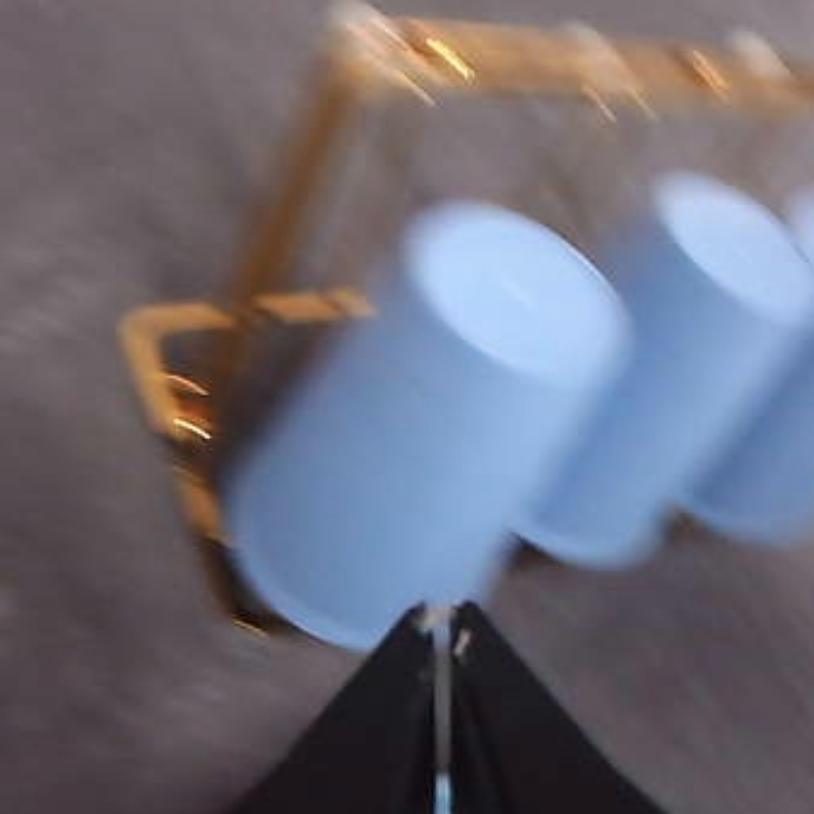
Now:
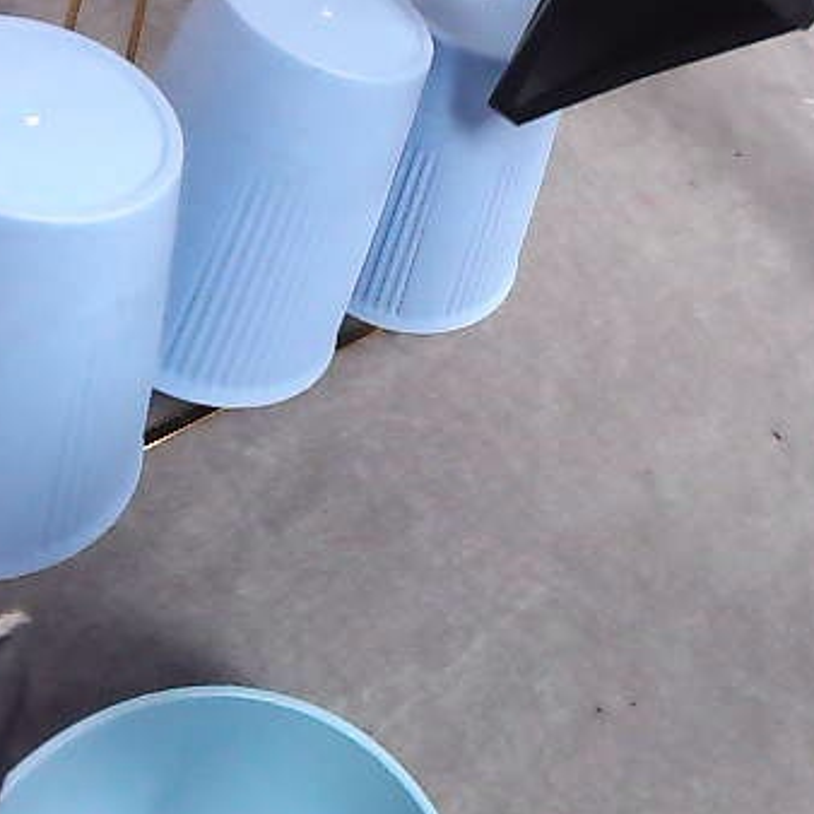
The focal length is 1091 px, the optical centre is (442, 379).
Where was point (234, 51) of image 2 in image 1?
[659, 265]
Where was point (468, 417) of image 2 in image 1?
[756, 628]
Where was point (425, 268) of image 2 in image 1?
[756, 477]
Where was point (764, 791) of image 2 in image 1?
out of view
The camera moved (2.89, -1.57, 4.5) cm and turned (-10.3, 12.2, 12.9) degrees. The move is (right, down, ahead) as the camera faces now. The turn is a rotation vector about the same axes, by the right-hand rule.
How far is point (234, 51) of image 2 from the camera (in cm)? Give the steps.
In image 1: (659, 265)
Lens distortion: small
Without the rotation = (659, 265) rotated by (10.3, -12.2, -12.9) degrees = (375, 44)
Disparity in x = 375 − 234 = 141 px
Pixels from centre = 375 − 442 = -67 px
Depth = (focal length × move right − pixels from centre × move ahead) / disparity = (1091 × 2.89 − (-67) × 4.5) / 141 = (3152.99 − (-301.5)) / 141 = 3454.49 / 141 = 24.5 cm
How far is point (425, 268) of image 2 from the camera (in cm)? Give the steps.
In image 1: (756, 477)
Lens distortion: small
Without the rotation = (756, 477) rotated by (10.3, -12.2, -12.9) degrees = (509, 237)
Disparity in x = 509 − 425 = 84 px
Pixels from centre = 509 − 442 = 67 px
Depth = (focal length × move right − pixels from centre × move ahead) / disparity = (1091 × 2.89 − 67 × 4.5) / 84 = (3152.99 − 301.5) / 84 = 2851.49 / 84 = 33.9 cm
